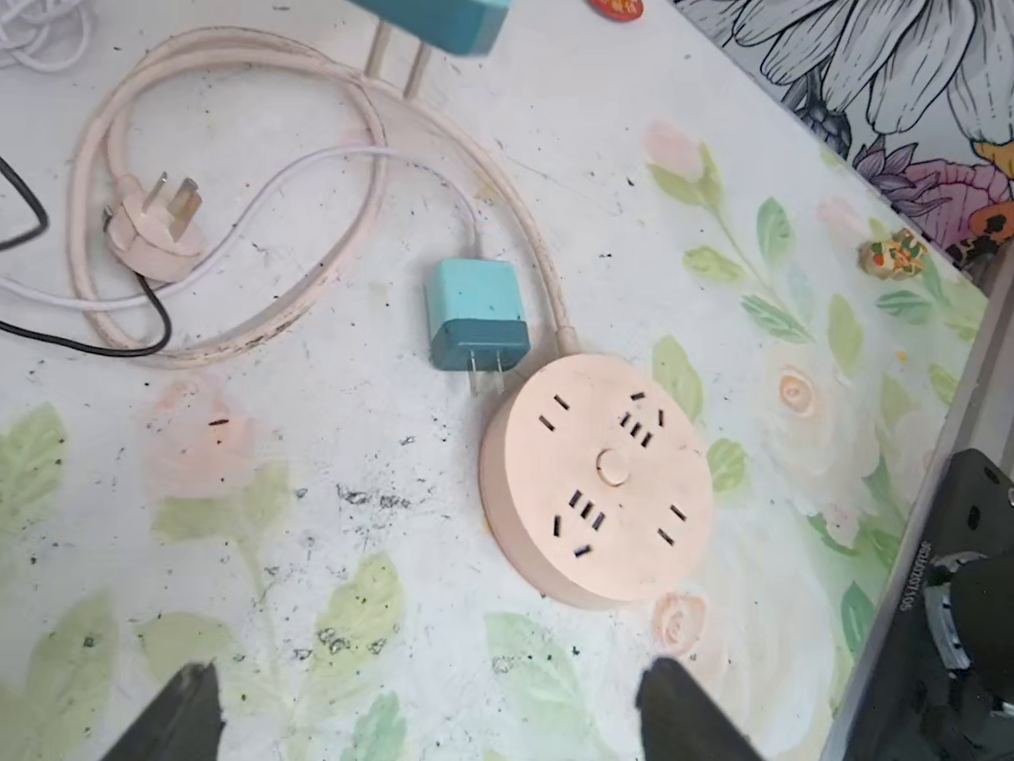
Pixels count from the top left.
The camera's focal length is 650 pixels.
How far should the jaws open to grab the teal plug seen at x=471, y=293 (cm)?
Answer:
4.5
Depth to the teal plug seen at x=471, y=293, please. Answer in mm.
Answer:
298
